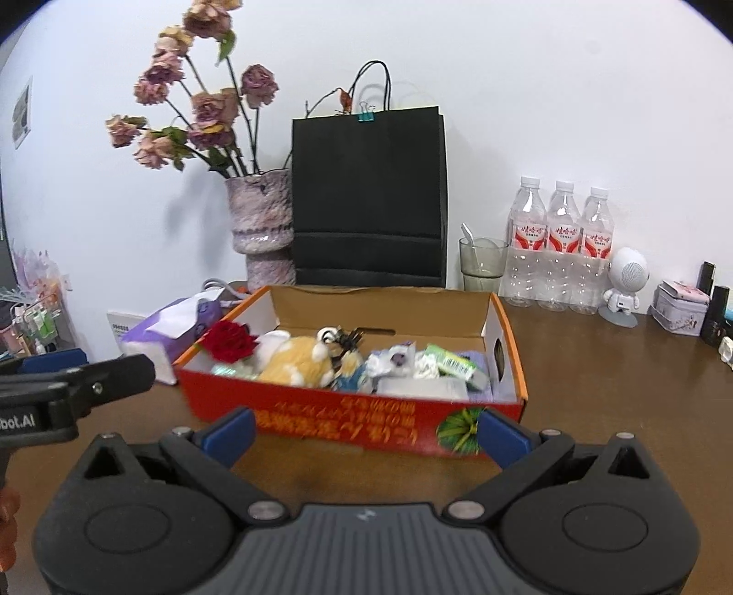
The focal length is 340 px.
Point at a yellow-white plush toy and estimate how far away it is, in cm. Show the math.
Location: (301, 362)
Edge pixels: (270, 358), (331, 363)
Size in the image = √((331 − 270)² + (363 − 358)²) = 61 px
True size ≈ 6.6 cm
Distance = focal length × true size ÷ size in the image = 340 × 6.6 ÷ 61 = 36.8 cm
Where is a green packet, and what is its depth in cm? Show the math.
Location: (451, 364)
Edge pixels: (424, 351), (488, 382)
Size in the image = √((488 − 424)² + (382 − 351)²) = 71 px
True size ≈ 7.5 cm
Distance = focal length × true size ÷ size in the image = 340 × 7.5 ÷ 71 = 35.9 cm
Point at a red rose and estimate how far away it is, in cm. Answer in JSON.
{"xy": [227, 342], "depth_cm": 33.5}
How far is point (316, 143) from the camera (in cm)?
49.0
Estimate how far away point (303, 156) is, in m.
0.501
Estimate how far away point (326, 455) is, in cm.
29.3
